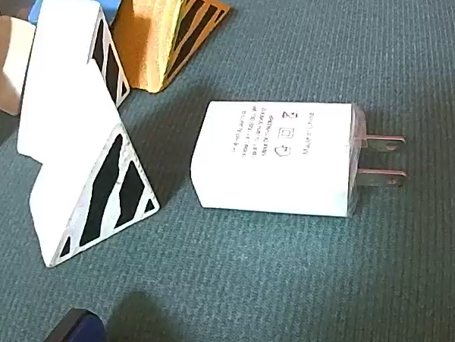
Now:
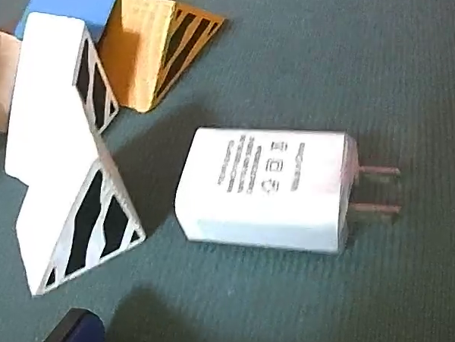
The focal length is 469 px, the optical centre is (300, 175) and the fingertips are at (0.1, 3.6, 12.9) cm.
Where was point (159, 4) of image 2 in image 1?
out of view
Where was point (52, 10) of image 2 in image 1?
out of view
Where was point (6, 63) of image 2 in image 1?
[19, 48]
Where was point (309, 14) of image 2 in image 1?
[310, 3]
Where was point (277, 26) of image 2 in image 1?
[279, 15]
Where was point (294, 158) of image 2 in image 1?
[304, 125]
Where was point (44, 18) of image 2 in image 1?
[59, 1]
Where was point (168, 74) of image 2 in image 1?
[178, 56]
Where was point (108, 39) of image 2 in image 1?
[119, 24]
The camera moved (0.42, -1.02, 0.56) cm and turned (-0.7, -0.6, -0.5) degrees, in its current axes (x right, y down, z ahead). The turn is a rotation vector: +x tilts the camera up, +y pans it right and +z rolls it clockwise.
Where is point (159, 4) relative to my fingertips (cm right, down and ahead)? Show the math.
Match in image 1: out of view, so can't triangulate
Depth: about 15.5 cm
Right of the camera: about -5.0 cm
Down from the camera: about -6.1 cm
Offset = (right, down, depth) - fingertips = (-5.0, -6.1, 15.5) - (0.1, 3.6, 12.9) = (-5.1, -9.7, 2.6) cm
Between the fingers? no
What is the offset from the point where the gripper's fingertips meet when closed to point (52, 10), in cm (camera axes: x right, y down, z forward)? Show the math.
Match in image 1: out of view, so can't triangulate
Depth: about 15.1 cm
Right of the camera: about -9.3 cm
Down from the camera: about -6.2 cm
Offset = (right, down, depth) - fingertips = (-9.3, -6.2, 15.1) - (0.1, 3.6, 12.9) = (-9.4, -9.8, 2.2) cm
Between the fingers? no
